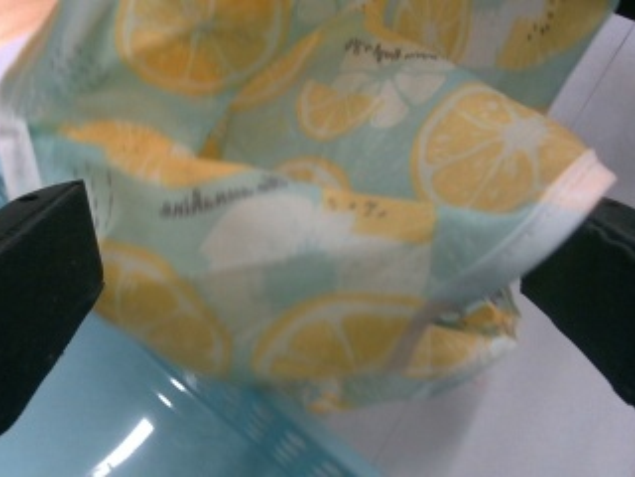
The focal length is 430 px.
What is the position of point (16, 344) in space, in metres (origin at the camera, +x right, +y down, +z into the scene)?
(-0.046, 0.016, 0.061)

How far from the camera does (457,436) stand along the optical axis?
225 millimetres

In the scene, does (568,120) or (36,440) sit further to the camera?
(568,120)

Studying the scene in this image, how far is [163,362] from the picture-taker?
21.5 cm

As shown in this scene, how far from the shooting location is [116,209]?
0.315 feet

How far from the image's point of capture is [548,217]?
75 mm

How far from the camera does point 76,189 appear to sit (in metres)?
0.076

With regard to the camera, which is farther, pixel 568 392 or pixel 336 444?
pixel 568 392

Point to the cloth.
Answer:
[308, 199]

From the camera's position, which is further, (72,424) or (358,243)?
(72,424)

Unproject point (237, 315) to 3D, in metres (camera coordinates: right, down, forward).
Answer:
(-0.017, 0.016, 0.092)

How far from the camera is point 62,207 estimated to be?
0.235 feet

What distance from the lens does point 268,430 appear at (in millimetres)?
165

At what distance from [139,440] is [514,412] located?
0.192 meters

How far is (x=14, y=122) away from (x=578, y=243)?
13.6 centimetres

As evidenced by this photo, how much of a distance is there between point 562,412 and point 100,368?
24.4cm

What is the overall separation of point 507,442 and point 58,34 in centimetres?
25.8

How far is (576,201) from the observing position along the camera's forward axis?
75 mm
